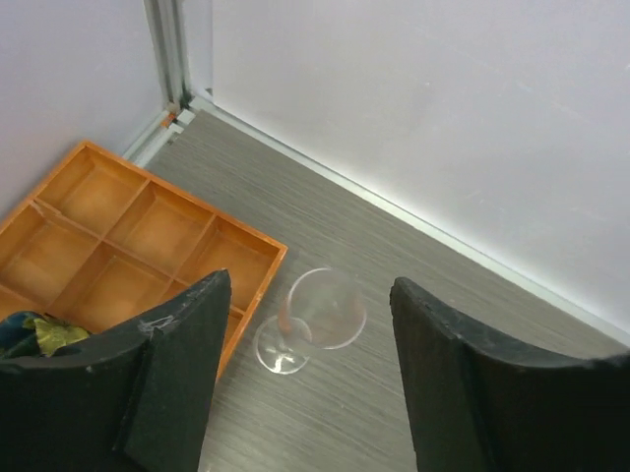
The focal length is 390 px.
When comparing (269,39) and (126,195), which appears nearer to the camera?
(269,39)

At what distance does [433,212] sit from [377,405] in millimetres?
261

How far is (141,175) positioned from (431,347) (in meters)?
0.41

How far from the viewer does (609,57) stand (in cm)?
29.0

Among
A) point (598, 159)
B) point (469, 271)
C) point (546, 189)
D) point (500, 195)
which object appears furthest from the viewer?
point (469, 271)

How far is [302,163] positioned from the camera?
534 millimetres

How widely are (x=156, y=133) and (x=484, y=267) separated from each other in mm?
487

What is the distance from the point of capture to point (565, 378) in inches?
1.88

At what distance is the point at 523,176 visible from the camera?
41.5 cm

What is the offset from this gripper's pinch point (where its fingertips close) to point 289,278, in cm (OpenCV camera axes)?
(-2.7, 3.3, 31.4)

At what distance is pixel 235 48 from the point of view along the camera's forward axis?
448mm

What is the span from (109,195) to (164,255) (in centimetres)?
10.3

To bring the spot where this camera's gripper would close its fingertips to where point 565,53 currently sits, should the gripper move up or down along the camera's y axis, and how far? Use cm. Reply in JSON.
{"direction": "up", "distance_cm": 16.3}

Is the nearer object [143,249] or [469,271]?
[143,249]

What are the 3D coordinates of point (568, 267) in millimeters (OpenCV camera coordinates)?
(333, 40, 500)

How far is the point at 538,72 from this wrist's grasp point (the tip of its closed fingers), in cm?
30.1

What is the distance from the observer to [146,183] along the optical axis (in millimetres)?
420

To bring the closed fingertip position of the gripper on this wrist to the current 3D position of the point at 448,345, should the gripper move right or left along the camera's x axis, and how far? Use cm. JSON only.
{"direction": "right", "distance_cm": 3.3}

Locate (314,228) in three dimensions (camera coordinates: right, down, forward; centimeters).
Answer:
(0.0, -1.1, 49.4)

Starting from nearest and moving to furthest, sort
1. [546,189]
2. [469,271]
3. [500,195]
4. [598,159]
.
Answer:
[598,159]
[546,189]
[500,195]
[469,271]

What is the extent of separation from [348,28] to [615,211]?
33.4 cm

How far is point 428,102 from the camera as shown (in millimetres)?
393

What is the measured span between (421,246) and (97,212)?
40.2cm

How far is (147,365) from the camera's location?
76 mm

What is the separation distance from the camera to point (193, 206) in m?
0.43

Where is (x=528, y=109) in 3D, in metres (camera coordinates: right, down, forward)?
(0.197, -0.118, 0.352)

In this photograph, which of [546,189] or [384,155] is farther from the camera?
[384,155]
